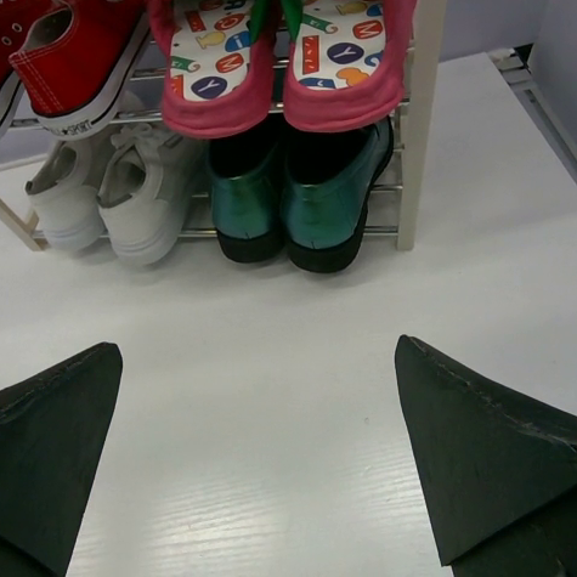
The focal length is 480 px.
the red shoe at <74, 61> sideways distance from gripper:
Left 14 cm
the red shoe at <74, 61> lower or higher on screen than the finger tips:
Higher
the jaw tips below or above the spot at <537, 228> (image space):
Below
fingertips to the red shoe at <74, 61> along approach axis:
28 cm
